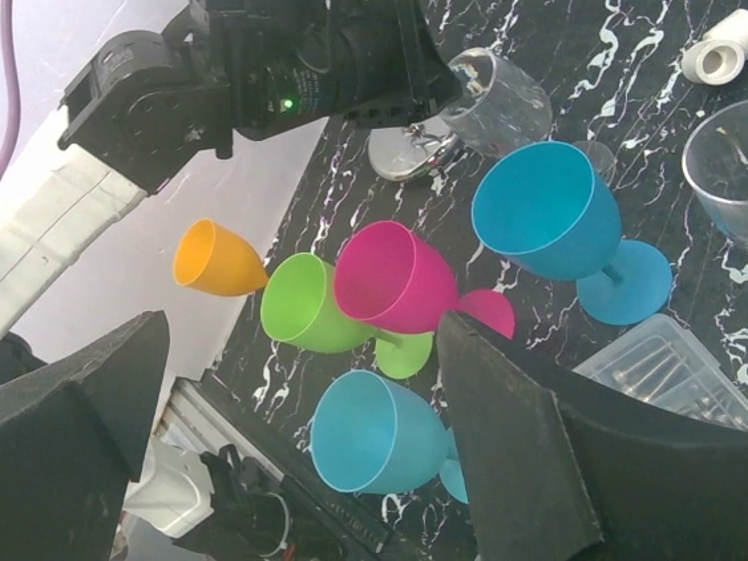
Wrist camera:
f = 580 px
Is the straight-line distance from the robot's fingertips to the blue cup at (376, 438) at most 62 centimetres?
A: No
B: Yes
B
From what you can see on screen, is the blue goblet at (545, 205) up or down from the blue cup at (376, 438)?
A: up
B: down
A
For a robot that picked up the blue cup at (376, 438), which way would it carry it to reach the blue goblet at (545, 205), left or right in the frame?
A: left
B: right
B
